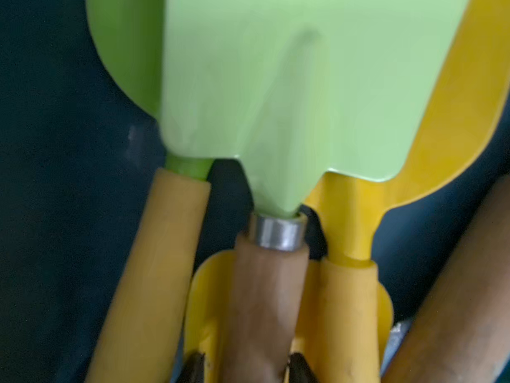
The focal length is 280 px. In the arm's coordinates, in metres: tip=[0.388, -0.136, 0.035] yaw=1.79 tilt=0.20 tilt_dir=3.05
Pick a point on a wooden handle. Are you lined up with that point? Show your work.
Wooden handle: at (507, 258)
Where the gripper would land: (251, 343)
Offset right in the image ≈ 0.078 m
Offset up in the image ≈ 0.031 m
Image right, in the arm's axes = (cos(yaw), sin(yaw)) = (cos(1.79), sin(1.79)) = (-0.217, 0.976)
Image up, in the arm's axes = (-sin(yaw), cos(yaw)) = (-0.976, -0.217)
Move = offset right × image right + offset up × image up = 0.078 × (-0.217, 0.976) + 0.031 × (-0.976, -0.217) = (-0.047, 0.069) m
Goal = tip + move = (0.388, -0.136) + (-0.047, 0.069) = (0.341, -0.067) m
Distance to move = √((-0.047)² + 0.069²) = 0.083 m
Lined up (within 0.02 m)? 0.083 ≥ 0.02, so no
